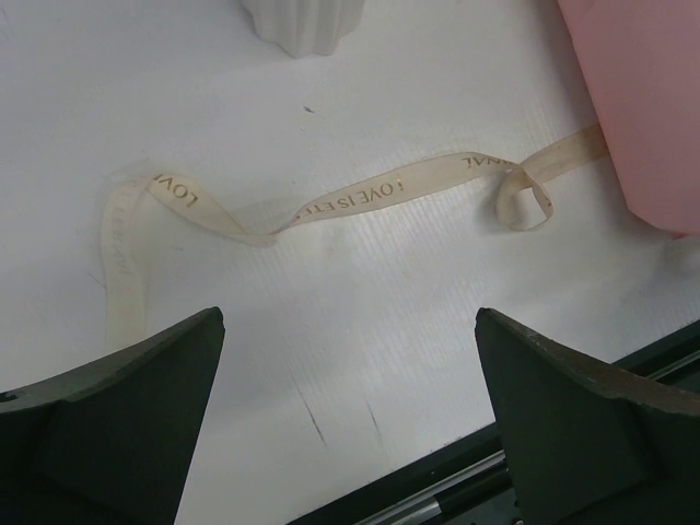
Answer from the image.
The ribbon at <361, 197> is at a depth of 30 centimeters.
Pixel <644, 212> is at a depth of 32 centimeters.
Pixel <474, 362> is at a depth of 33 centimeters.
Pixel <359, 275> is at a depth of 31 centimeters.
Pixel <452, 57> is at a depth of 30 centimeters.
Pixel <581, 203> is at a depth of 33 centimeters.
